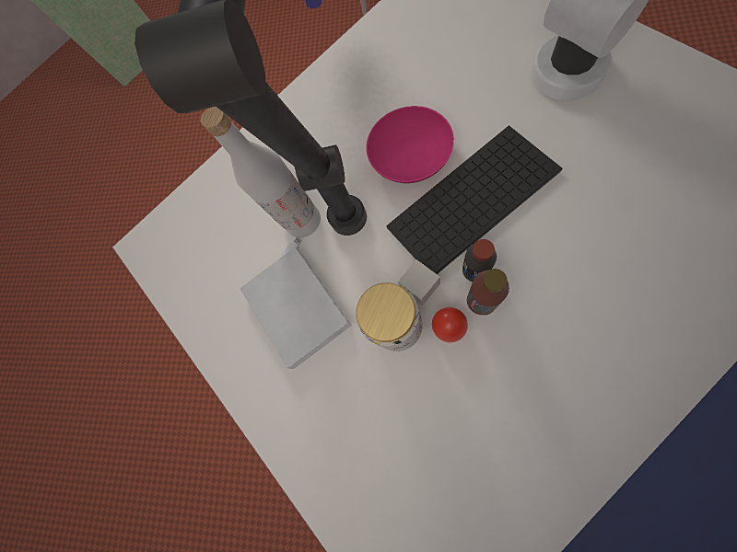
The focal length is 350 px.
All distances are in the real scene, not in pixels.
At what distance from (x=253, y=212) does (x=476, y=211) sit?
0.444 metres

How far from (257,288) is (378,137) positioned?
375mm

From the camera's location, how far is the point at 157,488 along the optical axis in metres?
1.506

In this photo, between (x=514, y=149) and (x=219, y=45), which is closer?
(x=219, y=45)

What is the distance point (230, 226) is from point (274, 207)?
8.35 inches

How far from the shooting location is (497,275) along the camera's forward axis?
1.541 feet

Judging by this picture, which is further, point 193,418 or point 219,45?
point 193,418

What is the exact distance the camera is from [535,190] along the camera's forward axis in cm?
62.4

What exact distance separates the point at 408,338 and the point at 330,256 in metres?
0.261

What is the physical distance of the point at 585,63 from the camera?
0.621m

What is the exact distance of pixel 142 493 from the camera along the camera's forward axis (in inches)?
59.55

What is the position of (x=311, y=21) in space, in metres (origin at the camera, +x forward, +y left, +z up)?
(2.056, 0.329, 1.481)

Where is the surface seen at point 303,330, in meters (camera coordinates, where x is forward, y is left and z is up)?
(0.614, 0.113, -0.095)

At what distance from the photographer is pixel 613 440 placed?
0.517 meters

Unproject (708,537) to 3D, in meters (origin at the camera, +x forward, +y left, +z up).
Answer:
(0.341, -0.328, -0.253)

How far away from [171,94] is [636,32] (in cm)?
86.2

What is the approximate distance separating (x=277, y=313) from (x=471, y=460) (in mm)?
396

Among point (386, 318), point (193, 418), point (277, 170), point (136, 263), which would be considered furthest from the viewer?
point (193, 418)

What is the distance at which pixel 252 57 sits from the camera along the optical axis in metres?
0.243

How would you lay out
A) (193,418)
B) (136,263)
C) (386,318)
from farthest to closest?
(193,418)
(136,263)
(386,318)

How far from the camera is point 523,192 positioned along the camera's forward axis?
62.3 centimetres

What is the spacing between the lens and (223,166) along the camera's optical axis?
2.562 ft

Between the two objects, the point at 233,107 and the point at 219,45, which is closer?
the point at 219,45
